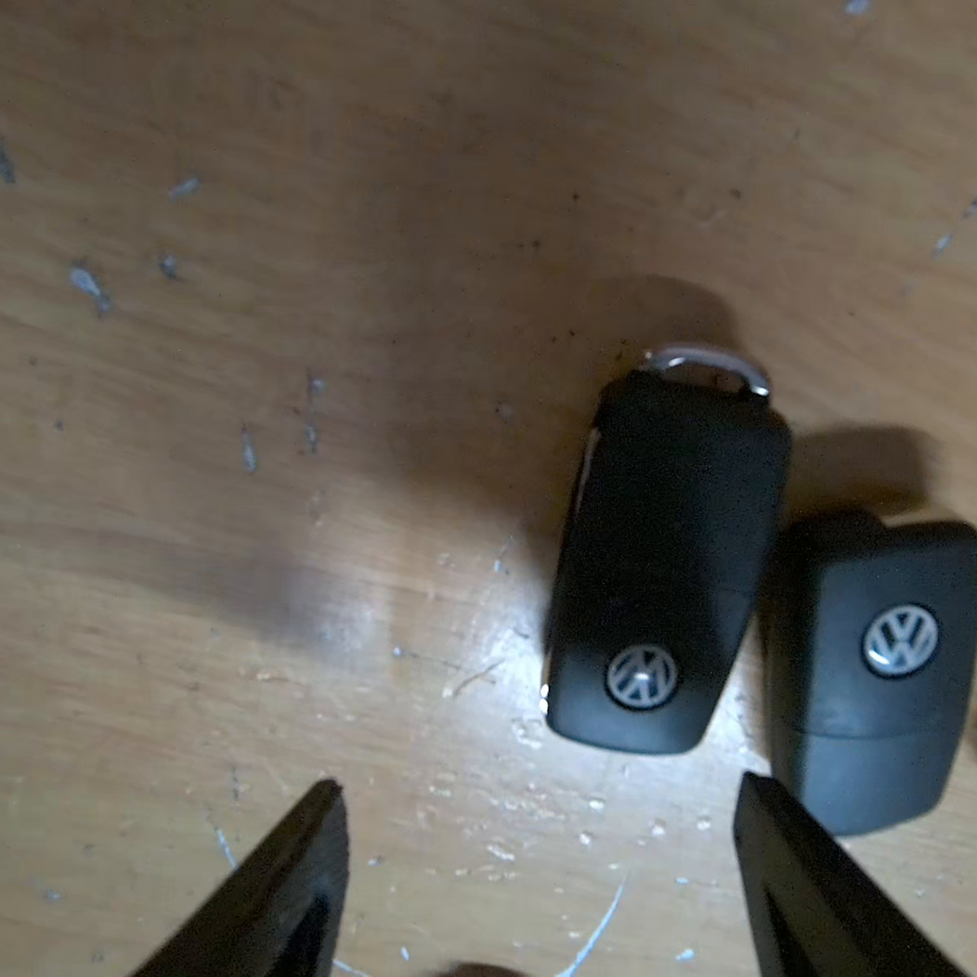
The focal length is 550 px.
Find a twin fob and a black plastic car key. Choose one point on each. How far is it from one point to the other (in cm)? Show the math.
Twin fob: at (875, 668), depth: about 9.6 cm
Black plastic car key: at (664, 558), depth: about 8.8 cm
Gap in the image plane: about 4.3 cm
Depth gap = 9.6 - 8.8 = 0.8 cm
Straight-line distance = sqrt(gap in the image plane^2 + depth gap^2) = sqrt(4.3^2 + 0.8^2) = 4.4 cm
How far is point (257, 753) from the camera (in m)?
0.118
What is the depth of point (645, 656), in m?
0.093
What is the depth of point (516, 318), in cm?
9.0
